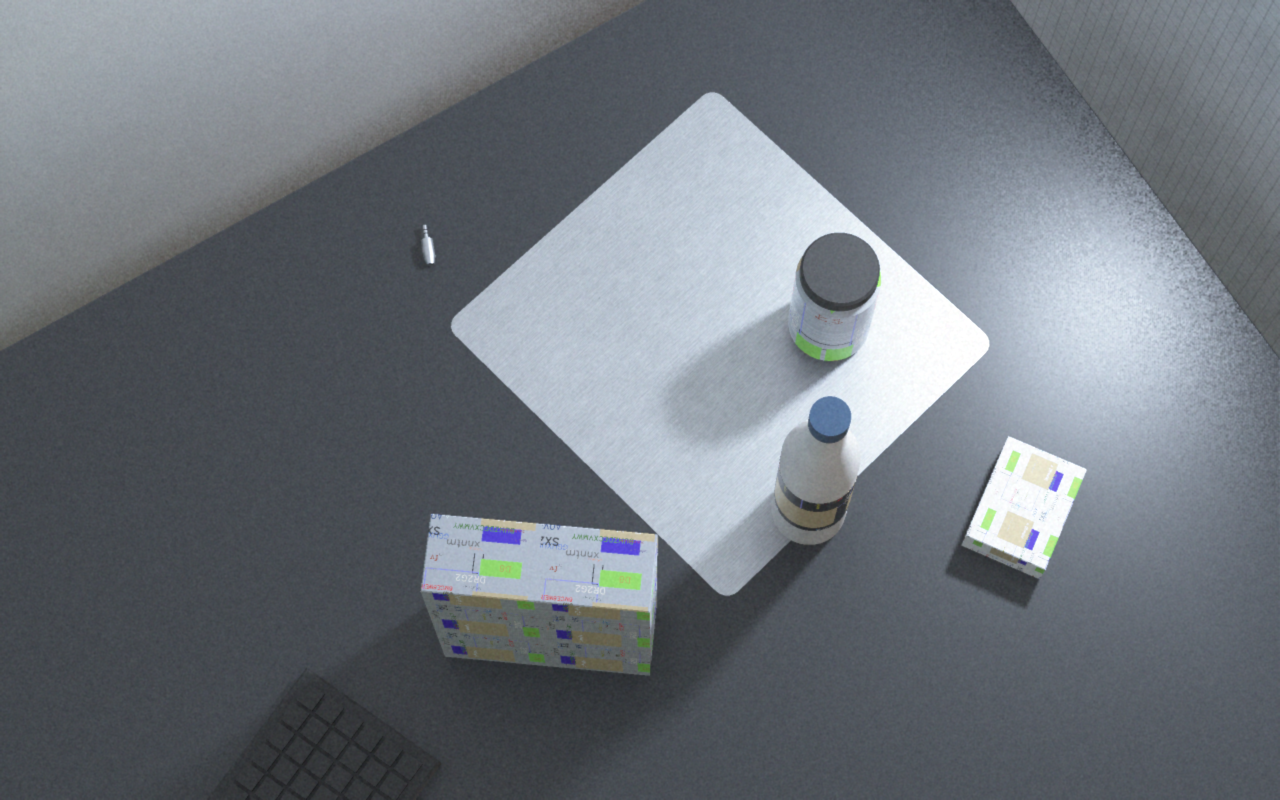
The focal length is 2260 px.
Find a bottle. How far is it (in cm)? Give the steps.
Location: (816, 474)
Endpoints: (779, 462), (856, 477)
Size in the image = sqrt((856 - 779)**2 + (477 - 462)**2) = 78 px
Real size ~ 5.9 cm
Depth = focal length * real size / size in the image = 2260 * 5.9 / 78 = 170.9 cm
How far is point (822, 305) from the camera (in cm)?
176.2
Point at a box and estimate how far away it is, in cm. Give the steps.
Location: (1024, 507)
Endpoints: (1001, 562), (1047, 453)
Size in the image = sqrt((1047 - 1001)**2 + (562 - 453)**2) = 118 px
Real size ~ 9.7 cm
Depth = focal length * real size / size in the image = 2260 * 9.7 / 118 = 185.8 cm
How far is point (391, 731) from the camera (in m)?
1.753
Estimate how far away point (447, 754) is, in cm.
176.1
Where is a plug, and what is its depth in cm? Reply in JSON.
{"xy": [428, 248], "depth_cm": 189.2}
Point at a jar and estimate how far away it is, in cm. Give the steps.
Location: (834, 296)
Endpoints: (793, 286), (875, 306)
Size in the image = sqrt((875 - 793)**2 + (306 - 286)**2) = 84 px
Real size ~ 6.6 cm
Depth = focal length * real size / size in the image = 2260 * 6.6 / 84 = 177.6 cm
